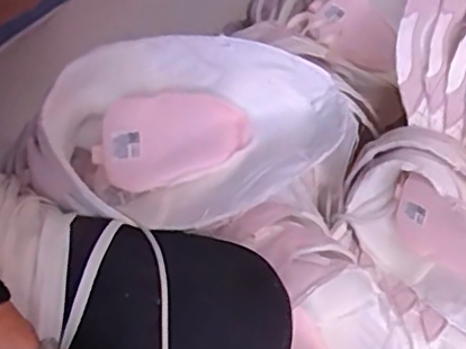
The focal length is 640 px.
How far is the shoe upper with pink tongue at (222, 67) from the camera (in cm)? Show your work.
Endpoints: (31, 126), (345, 138)
True size ≈ 25.2 cm
Size in the image = sqrt((345 - 31)^2 + (138 - 126)^2) = 314 px
Distance = focal length * true size / size in the image = 640 * 25.2 / 314 = 51.4 cm
